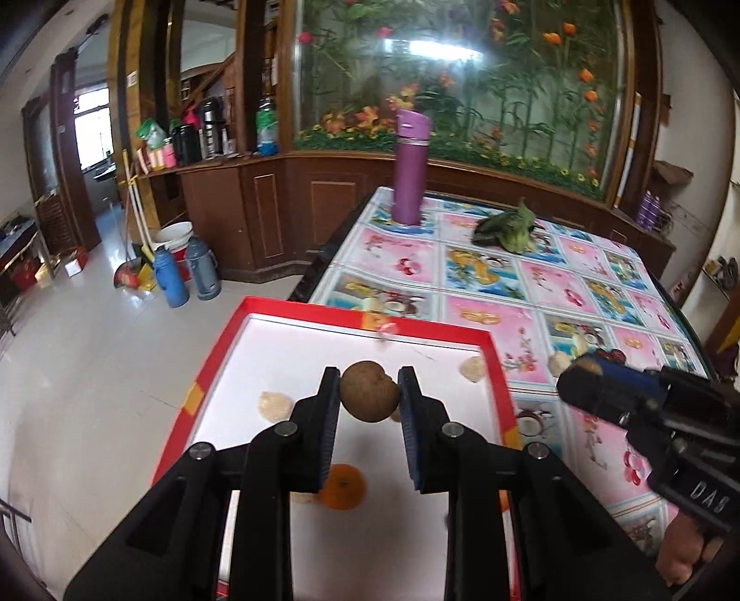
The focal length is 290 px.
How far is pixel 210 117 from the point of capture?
3.951 feet

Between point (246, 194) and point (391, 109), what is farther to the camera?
point (246, 194)

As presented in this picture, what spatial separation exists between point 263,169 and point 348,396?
4.699 feet

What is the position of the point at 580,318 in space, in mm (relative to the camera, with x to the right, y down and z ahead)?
(326, 21, 345)

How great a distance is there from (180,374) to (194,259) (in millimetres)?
622

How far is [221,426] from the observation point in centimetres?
19.5

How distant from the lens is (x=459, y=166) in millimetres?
1167

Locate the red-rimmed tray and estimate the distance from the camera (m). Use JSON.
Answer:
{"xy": [361, 315], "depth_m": 0.282}

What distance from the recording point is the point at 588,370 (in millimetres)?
93

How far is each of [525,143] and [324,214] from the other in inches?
44.47

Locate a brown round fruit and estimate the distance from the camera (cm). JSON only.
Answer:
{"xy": [370, 391], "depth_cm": 10.6}

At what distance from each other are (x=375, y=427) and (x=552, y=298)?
0.347 m

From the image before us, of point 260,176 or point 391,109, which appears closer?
point 391,109

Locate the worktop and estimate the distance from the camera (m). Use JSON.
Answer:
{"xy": [531, 277], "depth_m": 0.427}

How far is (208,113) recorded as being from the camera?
46.55 inches

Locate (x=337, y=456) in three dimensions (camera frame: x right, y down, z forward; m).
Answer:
(-0.022, 0.114, 0.193)

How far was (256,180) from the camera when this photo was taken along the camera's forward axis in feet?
4.123

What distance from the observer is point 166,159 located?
3.804 feet

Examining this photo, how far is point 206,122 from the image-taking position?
1206 millimetres
